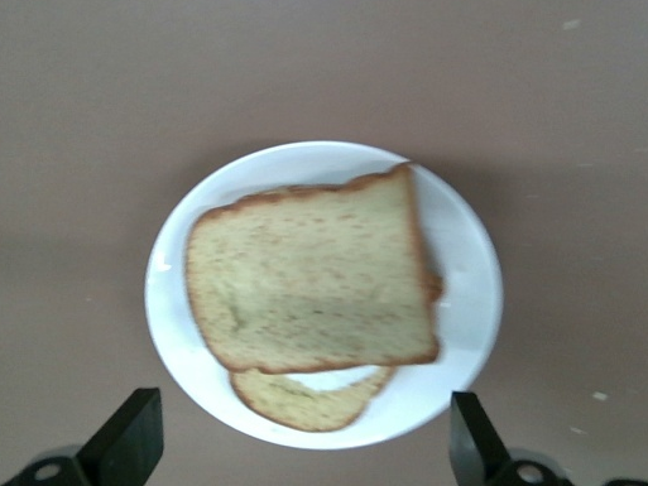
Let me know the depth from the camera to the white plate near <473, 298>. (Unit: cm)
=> It's 31.3 cm away.
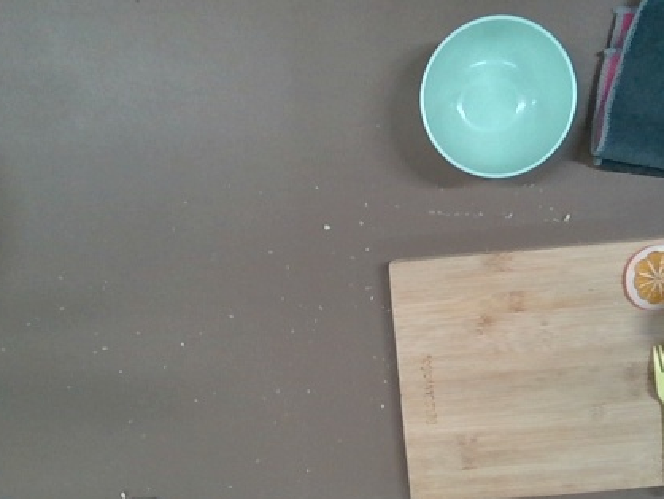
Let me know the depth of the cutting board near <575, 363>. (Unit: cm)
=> It's 52.8 cm away.
